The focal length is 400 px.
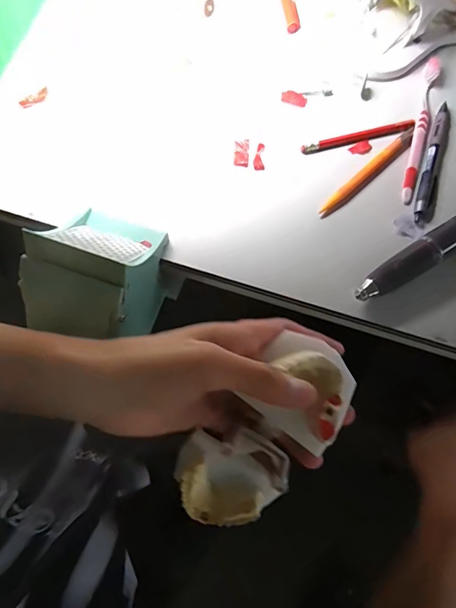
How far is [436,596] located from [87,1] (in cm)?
63.1

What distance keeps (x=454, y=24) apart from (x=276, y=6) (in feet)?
0.621

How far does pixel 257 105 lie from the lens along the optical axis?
0.401 metres

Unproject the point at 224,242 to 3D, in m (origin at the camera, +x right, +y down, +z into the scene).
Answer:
(-0.004, -0.066, 0.428)

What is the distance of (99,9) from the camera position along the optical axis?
424 mm

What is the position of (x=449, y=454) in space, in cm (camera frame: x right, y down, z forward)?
(19.7, 13.4, 35.8)

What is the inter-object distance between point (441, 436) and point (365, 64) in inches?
14.79

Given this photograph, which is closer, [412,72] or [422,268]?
[422,268]

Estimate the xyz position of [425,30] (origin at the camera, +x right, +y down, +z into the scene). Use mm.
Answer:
(206, -286, 422)

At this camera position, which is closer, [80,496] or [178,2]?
[80,496]

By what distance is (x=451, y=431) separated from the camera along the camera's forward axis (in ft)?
1.227

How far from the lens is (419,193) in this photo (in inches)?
14.49

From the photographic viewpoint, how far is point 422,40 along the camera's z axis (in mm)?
424

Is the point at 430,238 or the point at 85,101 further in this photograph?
the point at 85,101

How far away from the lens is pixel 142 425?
0.834 ft

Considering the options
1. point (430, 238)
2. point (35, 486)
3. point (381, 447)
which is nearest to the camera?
point (35, 486)

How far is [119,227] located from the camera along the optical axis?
35.0 cm

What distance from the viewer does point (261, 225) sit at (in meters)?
0.412

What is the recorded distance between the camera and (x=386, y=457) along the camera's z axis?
0.381 m

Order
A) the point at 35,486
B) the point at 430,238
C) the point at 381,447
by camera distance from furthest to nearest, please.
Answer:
the point at 381,447, the point at 430,238, the point at 35,486

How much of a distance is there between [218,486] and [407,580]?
0.544 feet

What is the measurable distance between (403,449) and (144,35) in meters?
0.485

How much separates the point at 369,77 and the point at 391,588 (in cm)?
45.9
